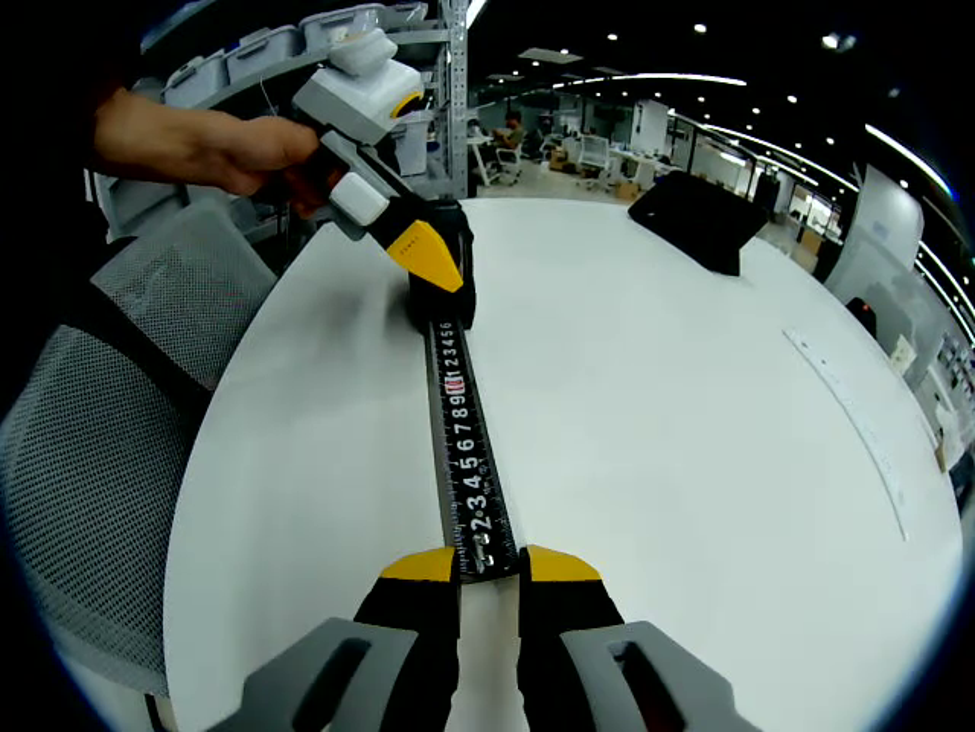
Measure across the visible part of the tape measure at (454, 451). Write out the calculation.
Physical size ≈ 2.4 cm
Opposite edges: (436, 456), (489, 443)
Size in the image = √((489 − 436)² + (456 − 443)²) = 55 px
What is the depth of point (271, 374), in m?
0.197
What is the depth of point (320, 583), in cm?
10.8
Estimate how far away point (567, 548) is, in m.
0.126
